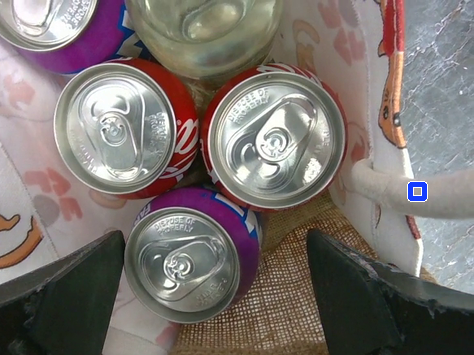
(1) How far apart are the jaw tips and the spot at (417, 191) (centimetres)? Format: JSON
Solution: {"value_cm": 8.5}
